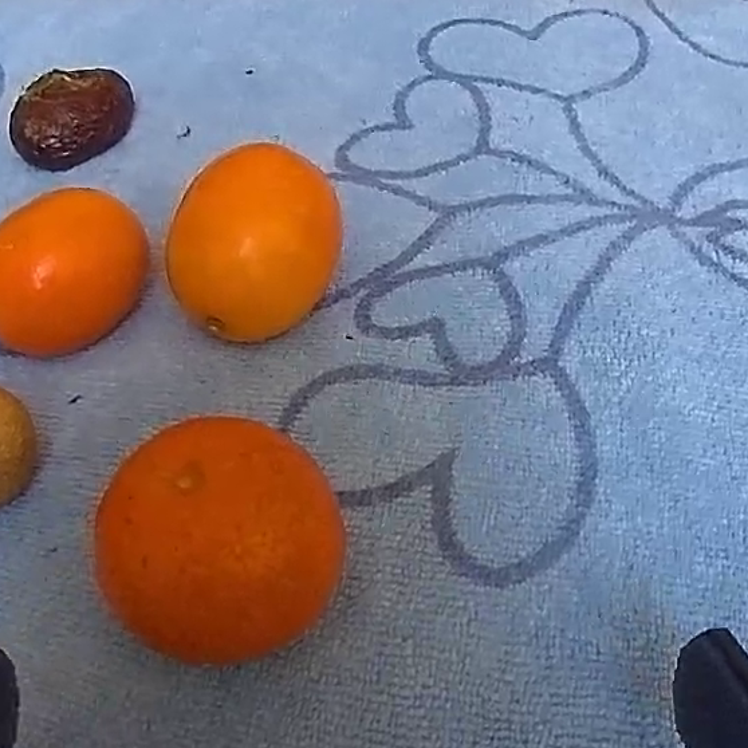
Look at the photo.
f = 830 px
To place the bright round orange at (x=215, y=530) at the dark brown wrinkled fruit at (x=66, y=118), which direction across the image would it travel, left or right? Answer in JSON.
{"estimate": "left"}
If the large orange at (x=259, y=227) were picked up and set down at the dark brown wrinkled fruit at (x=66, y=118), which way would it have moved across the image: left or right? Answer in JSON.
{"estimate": "left"}
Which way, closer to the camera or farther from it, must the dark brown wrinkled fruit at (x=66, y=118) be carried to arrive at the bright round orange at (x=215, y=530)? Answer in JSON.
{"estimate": "closer"}
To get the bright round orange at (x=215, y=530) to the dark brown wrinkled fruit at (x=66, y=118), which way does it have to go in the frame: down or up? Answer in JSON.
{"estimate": "up"}
